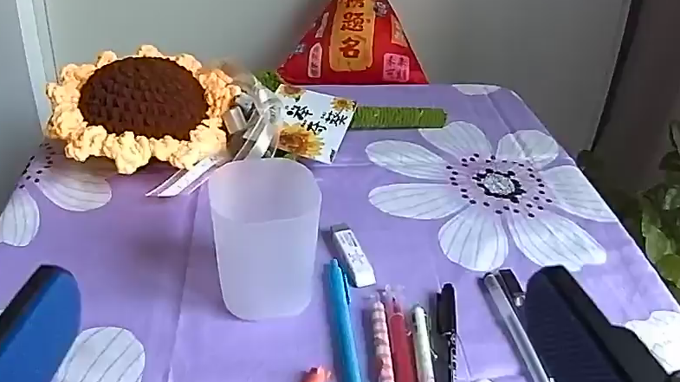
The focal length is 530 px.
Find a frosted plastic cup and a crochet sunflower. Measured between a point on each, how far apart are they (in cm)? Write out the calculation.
Frosted plastic cup: pixel (264, 203), depth ≈ 36.6 cm
Crochet sunflower: pixel (149, 106), depth ≈ 48.9 cm
Offset in the image plane ≈ 14.0 cm
Depth offset = 48.9 - 36.6 = 12.3 cm
Distance = √(offset in the image plane² + depth offset²) = √(14.0² + 12.3²) = 18.6 cm
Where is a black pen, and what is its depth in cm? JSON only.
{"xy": [447, 294], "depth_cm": 37.1}
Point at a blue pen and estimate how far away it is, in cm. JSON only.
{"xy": [341, 325], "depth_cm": 34.8}
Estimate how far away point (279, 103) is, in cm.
52.4
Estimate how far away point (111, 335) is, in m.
0.333
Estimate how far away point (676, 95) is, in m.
0.835
